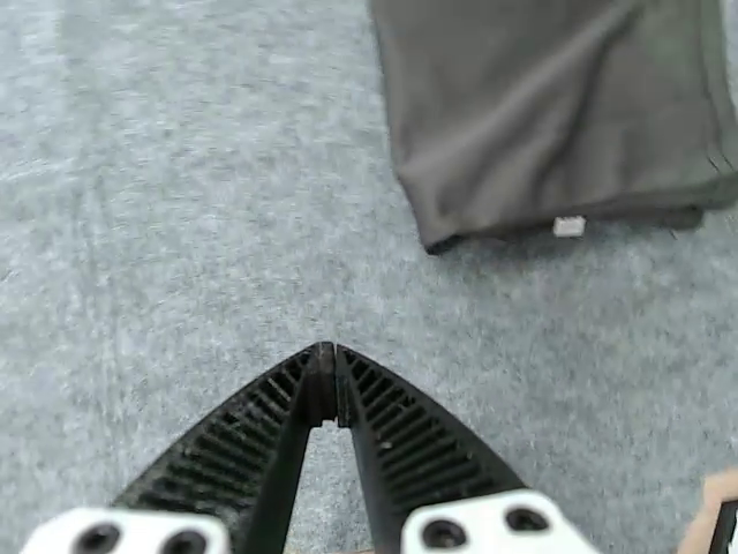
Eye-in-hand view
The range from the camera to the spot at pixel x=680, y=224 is 27.5 cm.
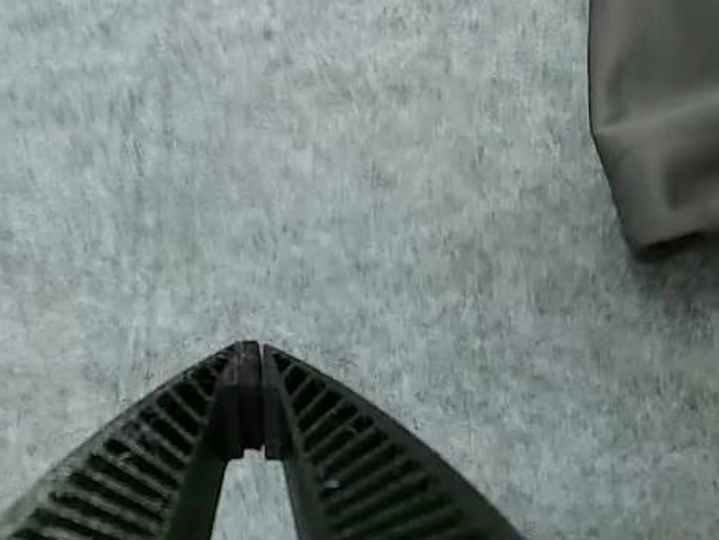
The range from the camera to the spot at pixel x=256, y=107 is 27.0 cm.
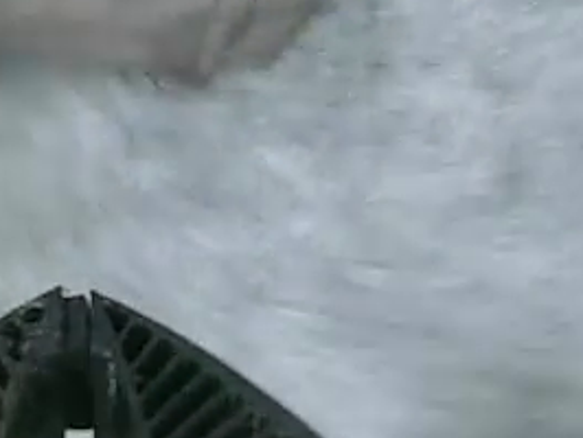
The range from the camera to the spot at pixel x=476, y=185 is 22.6 cm.
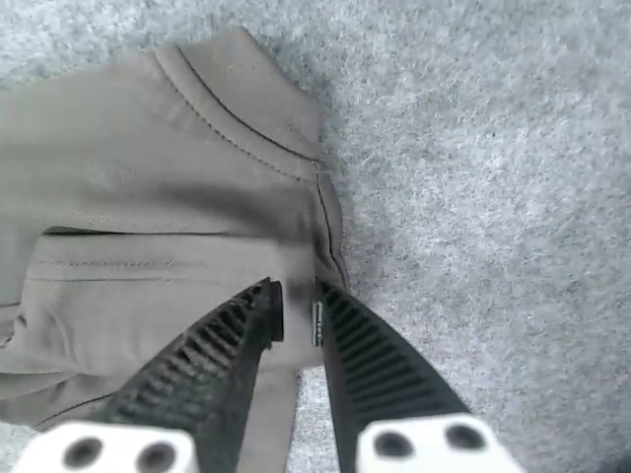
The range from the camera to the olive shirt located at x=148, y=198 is 15.2 cm.
